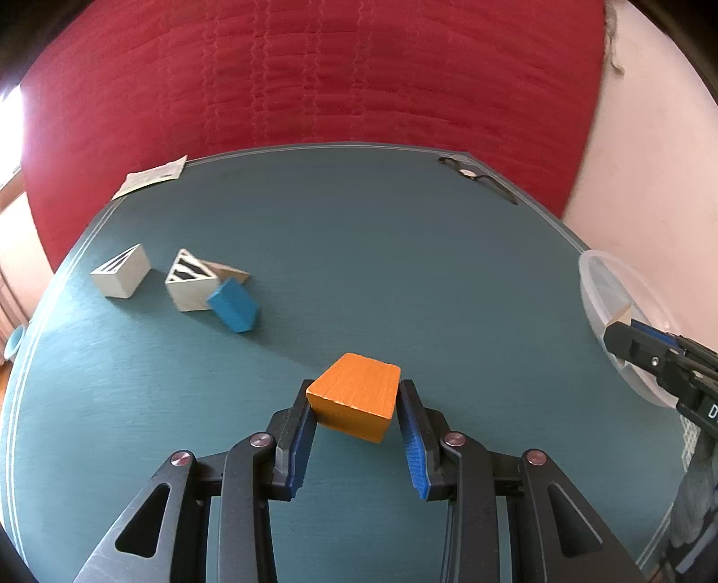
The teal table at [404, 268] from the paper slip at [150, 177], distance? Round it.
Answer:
around 49 centimetres
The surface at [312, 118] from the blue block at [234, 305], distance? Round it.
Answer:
around 49 centimetres
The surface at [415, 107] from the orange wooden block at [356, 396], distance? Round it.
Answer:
around 62 centimetres
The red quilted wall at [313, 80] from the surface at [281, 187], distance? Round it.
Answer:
around 30 centimetres
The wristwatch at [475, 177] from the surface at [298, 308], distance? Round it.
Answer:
around 41 centimetres
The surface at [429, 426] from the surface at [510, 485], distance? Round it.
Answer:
around 3 centimetres
